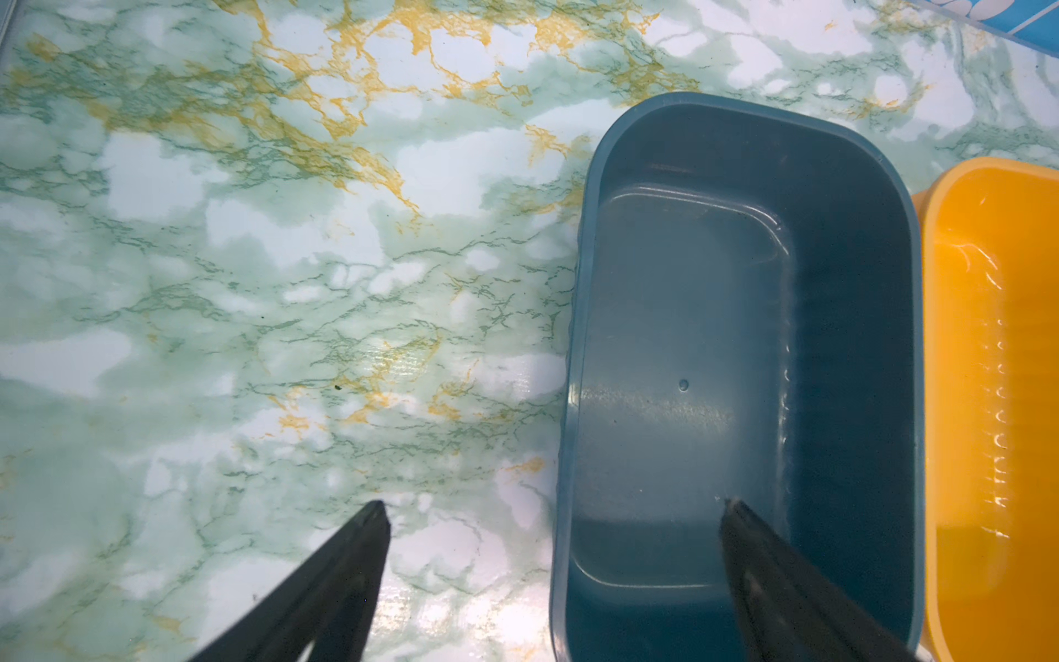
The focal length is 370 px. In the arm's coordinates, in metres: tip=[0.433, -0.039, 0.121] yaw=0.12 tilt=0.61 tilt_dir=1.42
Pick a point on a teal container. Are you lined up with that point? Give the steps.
Teal container: pixel (744, 375)
Where the gripper would land if lowered straight down: (509, 435)
Offset right in the picture: about 0.140 m
Offset up in the picture: about 0.027 m
Picture right, in the arm's axes = (cos(yaw), sin(yaw)) = (cos(0.12), sin(0.12)) = (0.993, 0.120)
Picture up, in the arm's axes = (-sin(yaw), cos(yaw)) = (-0.120, 0.993)
Move = offset right * picture right + offset up * picture up = 0.140 * (0.993, 0.120) + 0.027 * (-0.120, 0.993) = (0.136, 0.044) m
Goal = tip + move = (0.433, -0.039) + (0.136, 0.044) = (0.569, 0.005) m
Length of the move = sqrt(0.136^2 + 0.044^2) = 0.143 m
Lined up (within 0.02 m)? 0.143 >= 0.02, so no
